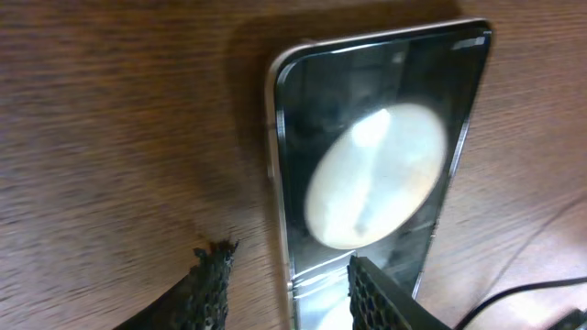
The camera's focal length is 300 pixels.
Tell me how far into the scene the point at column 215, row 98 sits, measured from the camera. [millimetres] 71 mm.
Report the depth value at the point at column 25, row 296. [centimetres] 7.4 cm.
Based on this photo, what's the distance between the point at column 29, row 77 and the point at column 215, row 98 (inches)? 1.3 in.
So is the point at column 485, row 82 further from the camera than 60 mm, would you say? Yes.
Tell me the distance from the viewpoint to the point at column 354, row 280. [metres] 0.092 m.
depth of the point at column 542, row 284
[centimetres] 30.0 cm.
